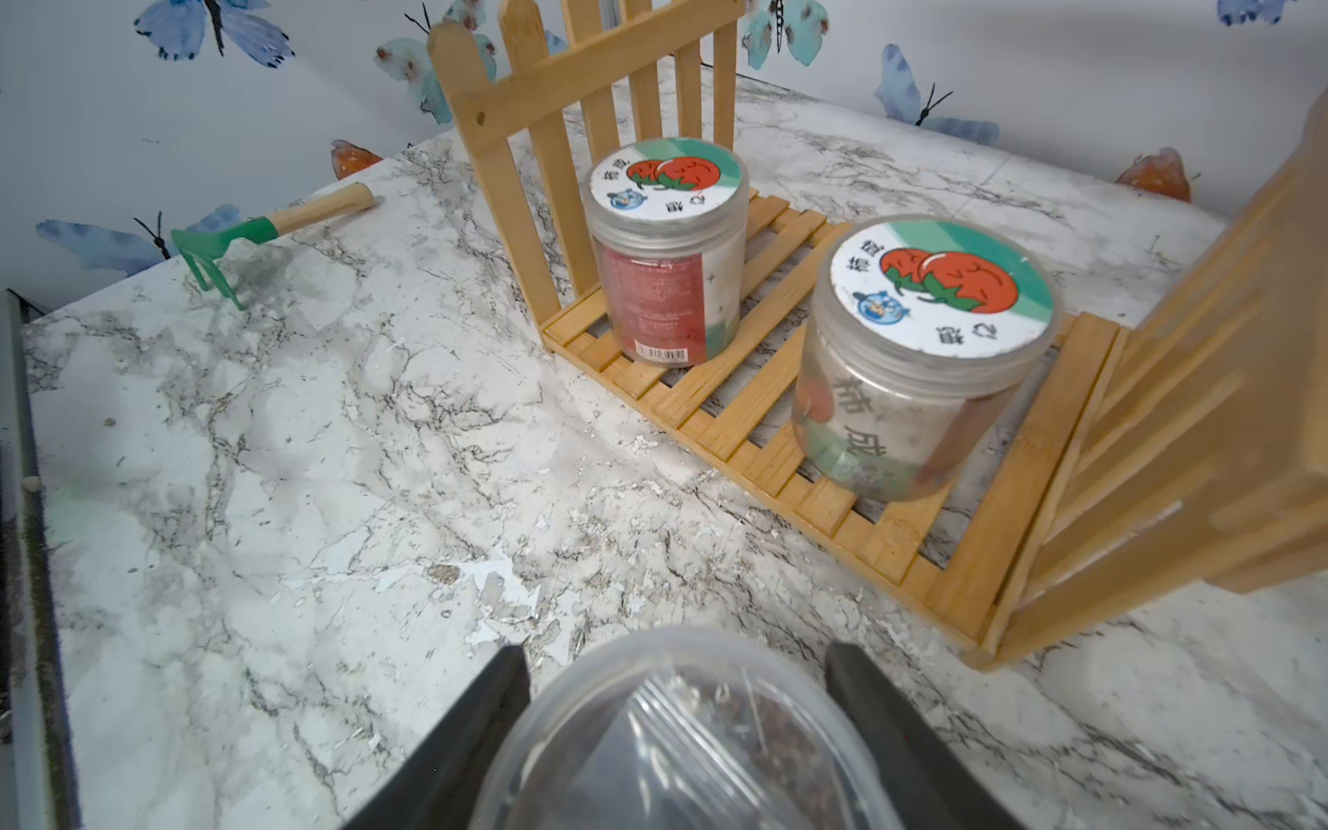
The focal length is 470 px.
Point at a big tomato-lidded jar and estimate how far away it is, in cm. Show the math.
Location: (666, 191)
Endpoints: (597, 252), (744, 252)
Apparent span = 744 - 597 = 147 px
Real span: about 7.4 cm
Distance from the camera = focal length * real span / apparent span = 470 * 7.4 / 147 = 23.7 cm
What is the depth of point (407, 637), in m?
0.219
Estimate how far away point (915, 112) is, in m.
0.480
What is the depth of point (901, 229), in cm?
19.1
